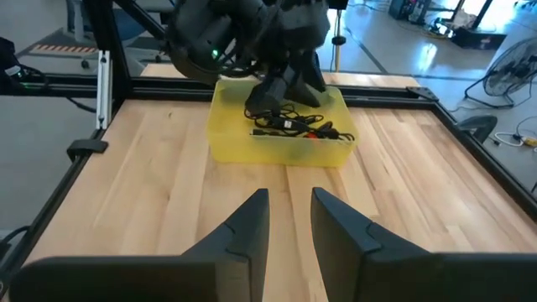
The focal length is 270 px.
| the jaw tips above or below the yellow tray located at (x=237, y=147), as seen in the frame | below |
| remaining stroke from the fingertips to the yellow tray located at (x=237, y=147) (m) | 0.323 |
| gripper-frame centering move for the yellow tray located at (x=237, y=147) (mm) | 58 to the left / 92 down |
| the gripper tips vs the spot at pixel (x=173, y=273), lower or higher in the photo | higher |
